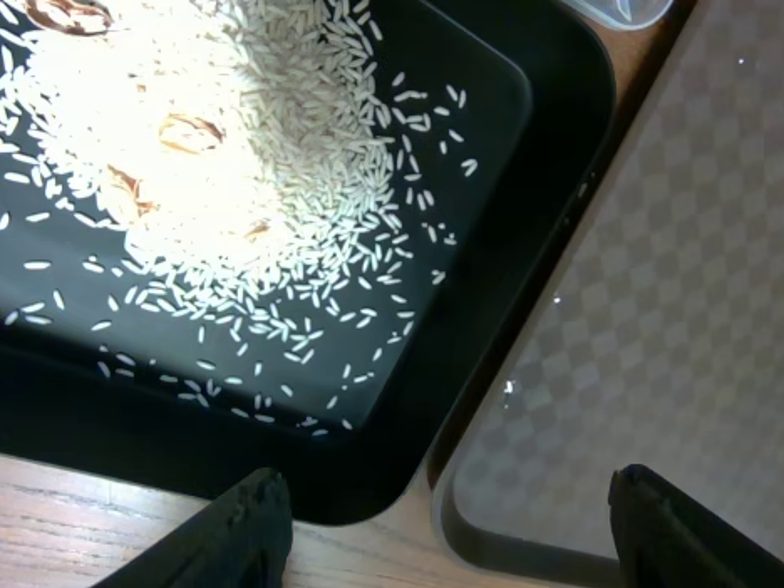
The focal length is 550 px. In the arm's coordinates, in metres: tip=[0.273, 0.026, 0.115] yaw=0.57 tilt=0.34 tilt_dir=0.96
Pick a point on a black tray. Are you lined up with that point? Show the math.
Black tray: at (9, 392)
Where the gripper would land: (343, 288)
Gap right in the picture: about -0.109 m
Gap up in the picture: about -0.022 m
Picture right, in the arm's axes = (cos(yaw), sin(yaw)) = (cos(0.57), sin(0.57)) = (0.842, 0.540)
Picture up, in the arm's axes = (-sin(yaw), cos(yaw)) = (-0.540, 0.842)
Move = gap right * picture right + gap up * picture up = -0.109 * (0.842, 0.540) + (-0.022) * (-0.540, 0.842) = (-0.080, -0.077) m
Target = tip + move = (0.273, 0.026) + (-0.080, -0.077) = (0.193, -0.051) m
Distance to move = sqrt((-0.080)^2 + (-0.077)^2) = 0.111 m
Lined up (within 0.02 m)? 0.111 >= 0.02, so no
